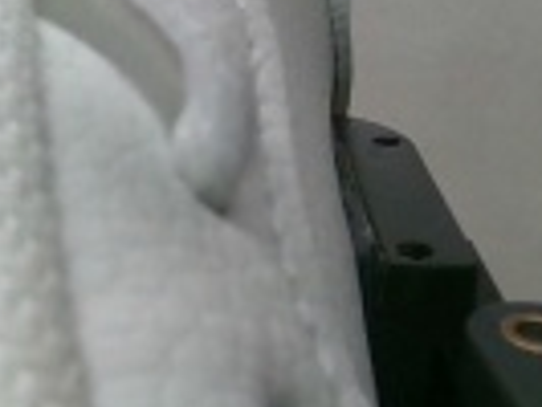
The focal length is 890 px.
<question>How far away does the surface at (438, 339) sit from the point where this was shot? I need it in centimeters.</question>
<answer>8.6 cm</answer>
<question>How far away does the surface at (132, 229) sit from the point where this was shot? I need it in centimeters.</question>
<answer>6.2 cm</answer>
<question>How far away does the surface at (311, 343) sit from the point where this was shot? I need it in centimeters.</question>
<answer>6.5 cm</answer>
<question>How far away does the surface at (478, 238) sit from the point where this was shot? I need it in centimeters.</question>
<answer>23.0 cm</answer>
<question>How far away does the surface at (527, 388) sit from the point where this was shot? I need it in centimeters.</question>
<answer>7.2 cm</answer>
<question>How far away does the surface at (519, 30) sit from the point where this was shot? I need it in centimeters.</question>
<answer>27.1 cm</answer>
